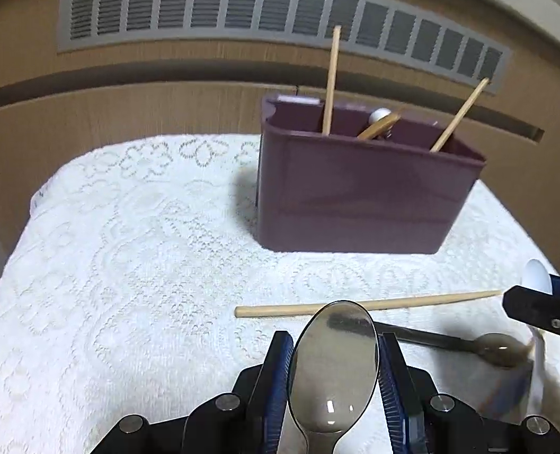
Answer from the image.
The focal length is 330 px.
Q: distance camera the spot at (52, 219)
Tell me briefly.
A: Roughly 271 mm from the viewpoint.
Q: distance camera the spot at (114, 322)
Tell me briefly.
A: Roughly 198 mm from the viewpoint.
Q: distance camera the spot at (157, 390)
Tell me briefly.
A: Roughly 166 mm from the viewpoint.
Q: distance camera the spot at (210, 375)
Tell me briefly.
A: Roughly 179 mm from the viewpoint.
Q: distance camera the spot at (155, 16)
Tell me briefly.
A: Roughly 286 mm from the viewpoint.
Q: distance camera the spot at (417, 435)
Tell me briefly.
A: Roughly 59 mm from the viewpoint.
Q: What's the length of the vector from the spot at (155, 16) to the spot at (157, 390)? Tell me briefly.
A: Estimated: 354 mm.
Q: What's the camera's distance to the spot at (366, 42)? Answer in a sentence.
A: That's 334 mm.
